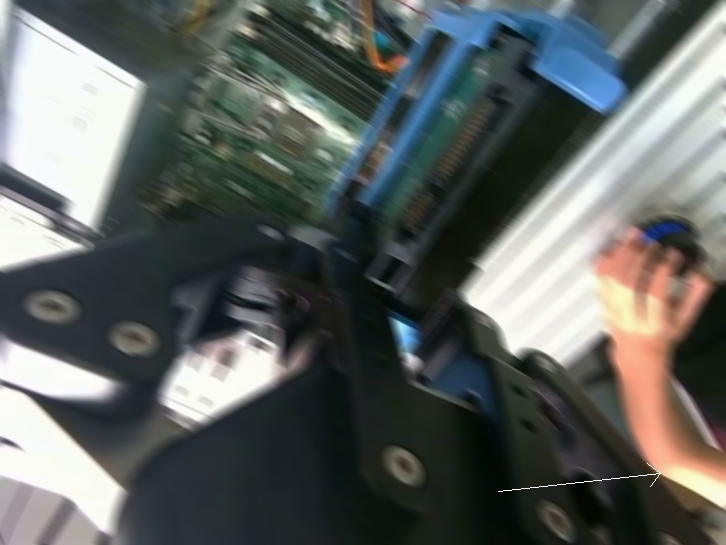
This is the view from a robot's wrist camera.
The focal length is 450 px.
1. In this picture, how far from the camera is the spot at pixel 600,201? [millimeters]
479
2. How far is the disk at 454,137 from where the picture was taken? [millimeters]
113
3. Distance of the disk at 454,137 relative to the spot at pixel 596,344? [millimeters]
635
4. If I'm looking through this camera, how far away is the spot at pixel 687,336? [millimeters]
746
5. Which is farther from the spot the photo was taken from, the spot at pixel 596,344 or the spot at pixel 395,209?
spot at pixel 596,344
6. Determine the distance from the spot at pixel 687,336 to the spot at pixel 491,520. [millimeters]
862
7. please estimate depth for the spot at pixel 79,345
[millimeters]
62
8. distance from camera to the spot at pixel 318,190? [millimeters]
472
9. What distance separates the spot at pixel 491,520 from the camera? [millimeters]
69
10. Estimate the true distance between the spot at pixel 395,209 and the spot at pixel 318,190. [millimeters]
351
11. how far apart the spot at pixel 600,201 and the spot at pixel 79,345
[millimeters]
518
